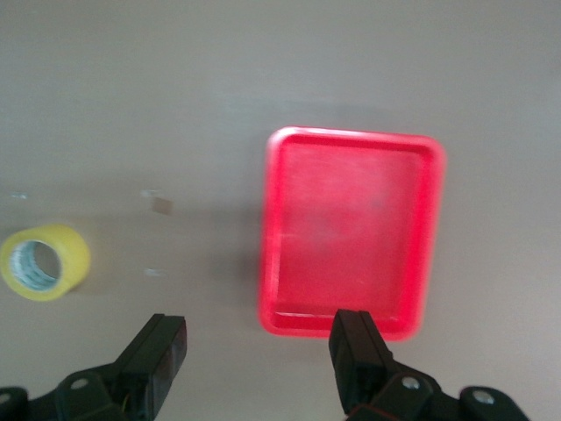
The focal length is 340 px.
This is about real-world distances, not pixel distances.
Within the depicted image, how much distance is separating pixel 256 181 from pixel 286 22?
240 mm

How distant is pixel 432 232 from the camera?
528 millimetres

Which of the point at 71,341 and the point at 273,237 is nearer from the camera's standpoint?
the point at 273,237

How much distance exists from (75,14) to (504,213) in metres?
0.73

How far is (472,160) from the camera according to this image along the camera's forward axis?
1.764 feet

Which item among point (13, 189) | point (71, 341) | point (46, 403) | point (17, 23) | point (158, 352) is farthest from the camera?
point (71, 341)

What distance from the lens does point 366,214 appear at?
1.802 ft

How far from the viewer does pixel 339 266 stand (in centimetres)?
56.4

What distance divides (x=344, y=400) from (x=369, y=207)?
38.1cm

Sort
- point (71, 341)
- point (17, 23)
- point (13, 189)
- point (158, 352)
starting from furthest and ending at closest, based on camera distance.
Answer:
1. point (71, 341)
2. point (13, 189)
3. point (17, 23)
4. point (158, 352)

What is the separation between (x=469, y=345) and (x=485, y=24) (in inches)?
20.72

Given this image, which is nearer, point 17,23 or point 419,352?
point 17,23

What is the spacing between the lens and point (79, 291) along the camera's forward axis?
0.56m

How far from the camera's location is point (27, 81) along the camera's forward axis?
50.3 centimetres

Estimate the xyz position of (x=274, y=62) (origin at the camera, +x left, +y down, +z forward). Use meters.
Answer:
(0.012, -0.223, 0.506)

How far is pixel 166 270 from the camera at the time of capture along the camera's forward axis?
559 millimetres

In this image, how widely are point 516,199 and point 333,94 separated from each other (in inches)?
13.63

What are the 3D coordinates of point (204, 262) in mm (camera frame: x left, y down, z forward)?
(128, 83, 558)

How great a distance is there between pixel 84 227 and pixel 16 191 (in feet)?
0.39

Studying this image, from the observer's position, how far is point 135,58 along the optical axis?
50.0 cm

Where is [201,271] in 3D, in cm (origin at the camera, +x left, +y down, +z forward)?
(13.5, 9.8, 56.0)

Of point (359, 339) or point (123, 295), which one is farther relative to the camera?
point (123, 295)

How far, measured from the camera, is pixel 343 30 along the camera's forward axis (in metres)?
0.50
